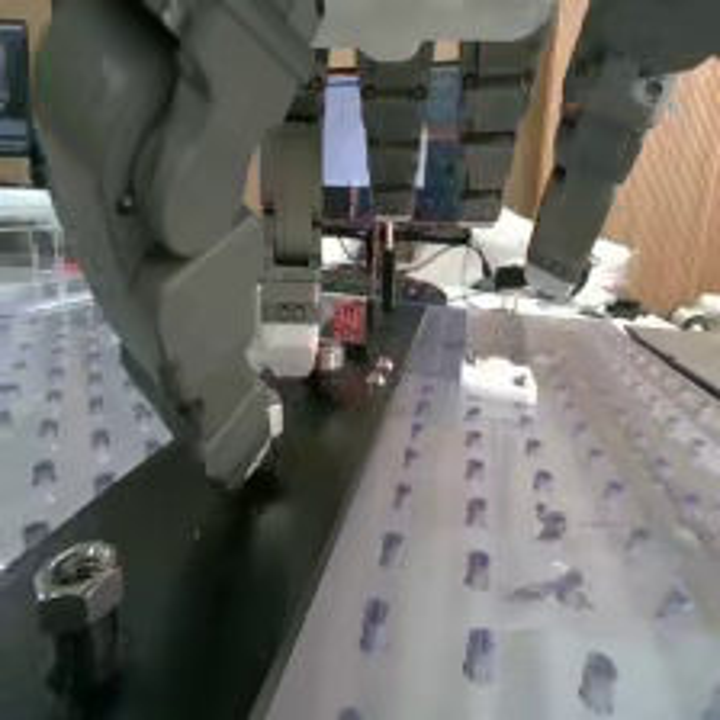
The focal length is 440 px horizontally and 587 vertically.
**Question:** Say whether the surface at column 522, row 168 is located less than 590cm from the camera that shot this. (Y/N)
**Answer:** Y

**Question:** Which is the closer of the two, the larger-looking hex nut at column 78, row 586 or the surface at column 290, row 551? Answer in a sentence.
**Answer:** The larger-looking hex nut at column 78, row 586 is the nearer one.

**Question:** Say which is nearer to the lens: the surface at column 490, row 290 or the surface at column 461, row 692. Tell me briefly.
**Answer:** the surface at column 461, row 692

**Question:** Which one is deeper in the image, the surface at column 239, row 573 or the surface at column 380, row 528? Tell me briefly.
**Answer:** The surface at column 380, row 528 is the farther one.

